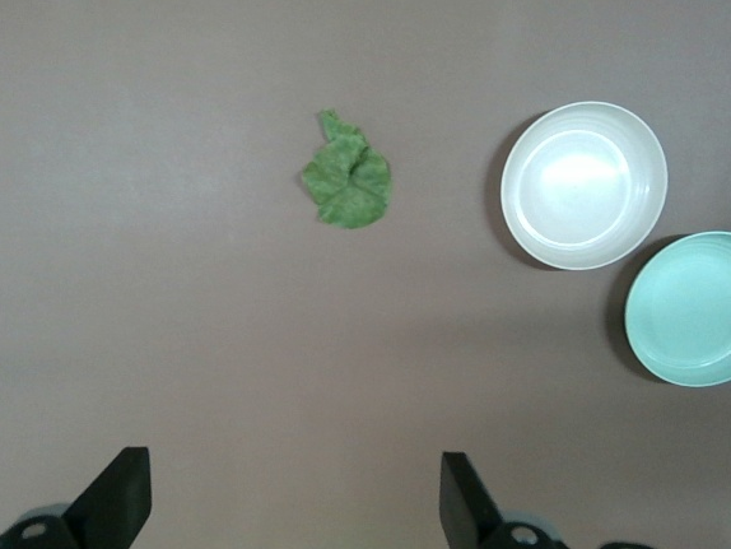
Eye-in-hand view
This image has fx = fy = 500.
Teleop here, how wide is the wrinkly green lettuce leaf near <347, 178> so I can set the jaws?
It's about 0.099m across.

